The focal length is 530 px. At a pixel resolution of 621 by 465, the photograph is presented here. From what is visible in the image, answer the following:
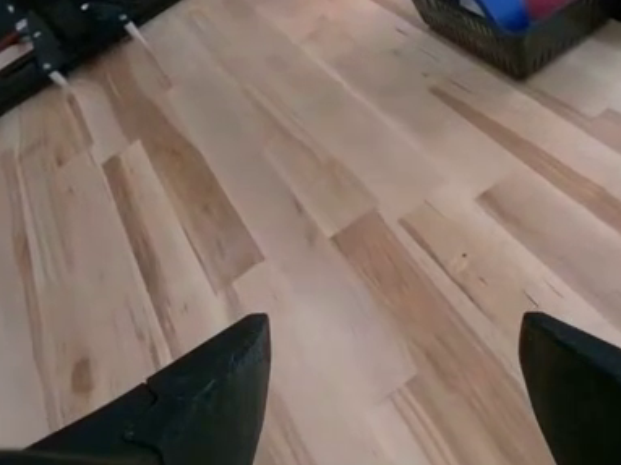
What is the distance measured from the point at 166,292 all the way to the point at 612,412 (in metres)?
0.36

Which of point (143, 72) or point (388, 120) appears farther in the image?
point (143, 72)

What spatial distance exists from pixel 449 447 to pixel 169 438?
232 mm

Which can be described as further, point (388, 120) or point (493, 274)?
point (388, 120)

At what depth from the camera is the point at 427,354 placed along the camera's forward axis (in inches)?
11.48

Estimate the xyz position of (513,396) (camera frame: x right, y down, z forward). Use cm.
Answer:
(10.4, 8.4, 26.0)

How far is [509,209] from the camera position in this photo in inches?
12.74

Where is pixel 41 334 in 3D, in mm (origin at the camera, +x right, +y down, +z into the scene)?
(-208, 80, 422)

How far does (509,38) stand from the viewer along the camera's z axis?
347 mm

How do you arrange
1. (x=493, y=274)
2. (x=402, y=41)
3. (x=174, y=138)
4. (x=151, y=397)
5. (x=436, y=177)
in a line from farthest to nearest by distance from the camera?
1. (x=174, y=138)
2. (x=402, y=41)
3. (x=436, y=177)
4. (x=493, y=274)
5. (x=151, y=397)

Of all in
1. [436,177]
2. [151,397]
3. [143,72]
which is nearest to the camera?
[151,397]

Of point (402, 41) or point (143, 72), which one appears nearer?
point (402, 41)

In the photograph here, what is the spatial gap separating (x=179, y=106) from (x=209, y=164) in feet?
0.36

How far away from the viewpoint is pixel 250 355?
0.09 m

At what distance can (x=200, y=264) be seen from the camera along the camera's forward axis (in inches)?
15.77

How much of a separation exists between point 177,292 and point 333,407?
15.7 cm

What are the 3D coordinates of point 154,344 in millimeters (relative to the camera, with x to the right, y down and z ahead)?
(-107, 78, 373)

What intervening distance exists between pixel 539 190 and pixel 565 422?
26.8 cm

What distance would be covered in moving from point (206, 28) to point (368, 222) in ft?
1.23

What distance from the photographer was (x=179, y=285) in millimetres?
396

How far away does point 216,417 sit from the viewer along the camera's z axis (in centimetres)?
7.5

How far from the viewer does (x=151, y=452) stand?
5.8 centimetres

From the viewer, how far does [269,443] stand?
0.979 feet
